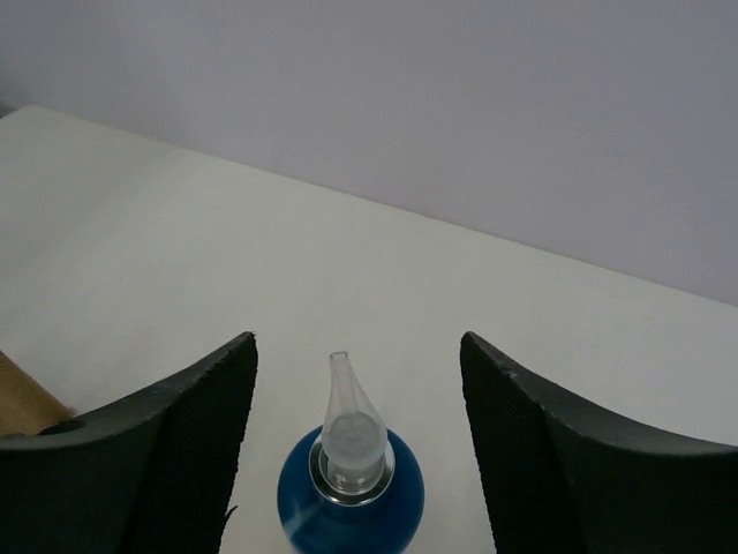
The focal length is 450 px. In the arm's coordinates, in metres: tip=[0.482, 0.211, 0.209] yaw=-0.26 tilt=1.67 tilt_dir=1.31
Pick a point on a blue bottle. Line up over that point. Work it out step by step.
Blue bottle: at (349, 489)
Where the gripper would land: (348, 526)
Error right in the picture ≈ -0.001 m
Error up in the picture ≈ -0.038 m (measured in the arm's xy plane; from this camera angle, the point appears above the landing spot)
Picture right, in the arm's axes = (cos(yaw), sin(yaw)) = (cos(-0.26), sin(-0.26)) = (0.966, -0.257)
Picture up, in the arm's axes = (-sin(yaw), cos(yaw)) = (0.257, 0.966)
Move = error right * picture right + error up * picture up = -0.001 * (0.966, -0.257) + (-0.038) * (0.257, 0.966) = (-0.011, -0.036) m
New position = tip + move = (0.482, 0.211) + (-0.011, -0.036) = (0.471, 0.175) m
Length of the move = sqrt((-0.011)^2 + (-0.036)^2) = 0.038 m
Lined up before the move (within 0.02 m)? 0.038 >= 0.02, so no
